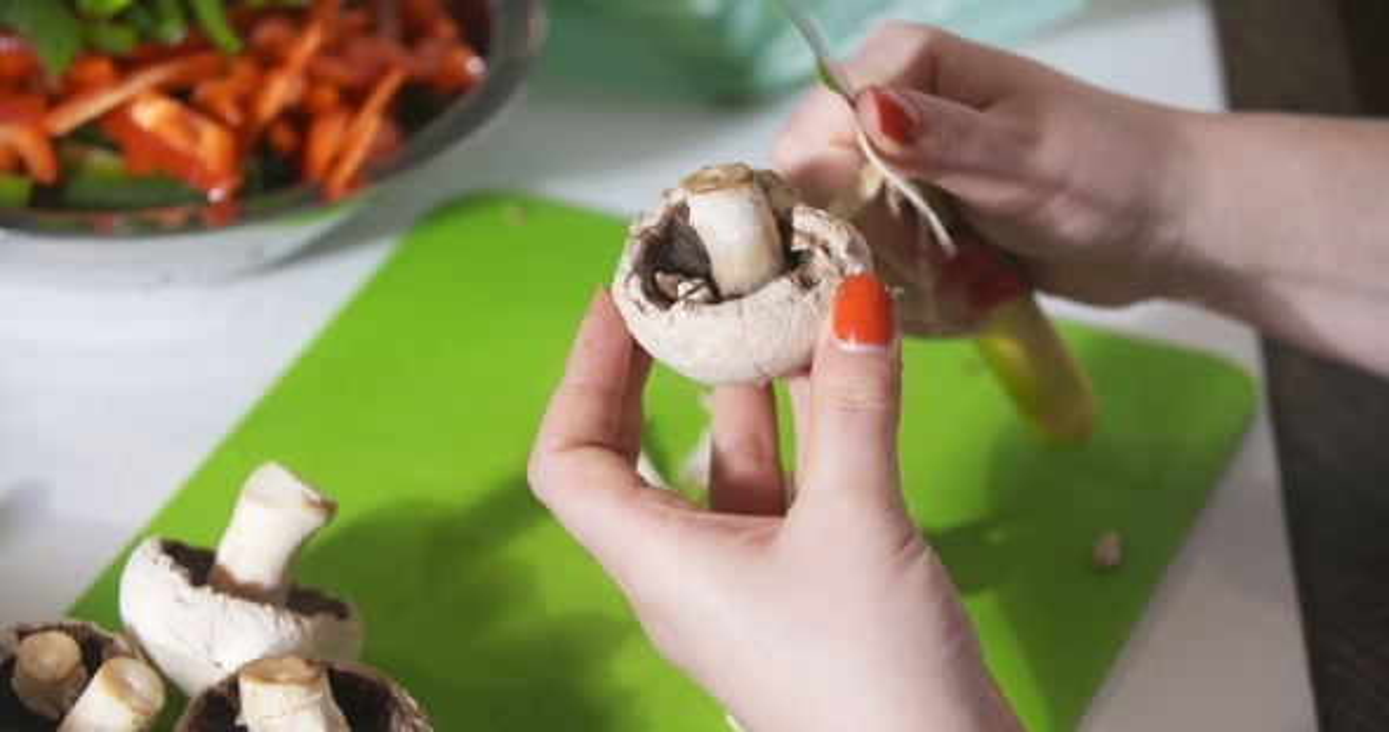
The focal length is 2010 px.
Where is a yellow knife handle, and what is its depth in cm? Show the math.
Position in the image: (1032, 358)
Edge pixels: (924, 184), (1079, 441)
Size in pixels = √((1079 − 924)² + (441 − 184)²) = 300 px
Physical size ≈ 7.5 cm
Depth = focal length × physical size / size in pixels = 2010 × 7.5 / 300 = 50.2 cm
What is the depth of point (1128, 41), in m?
0.68
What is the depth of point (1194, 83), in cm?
65.9
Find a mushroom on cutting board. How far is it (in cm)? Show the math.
Position in the image: (733, 276)
Edge pixels: (620, 309), (860, 236)
Size in pixels = √((860 − 620)² + (309 − 236)²) = 251 px
Physical size ≈ 5.1 cm
Depth = focal length × physical size / size in pixels = 2010 × 5.1 / 251 = 40.8 cm
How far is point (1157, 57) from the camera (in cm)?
67.3
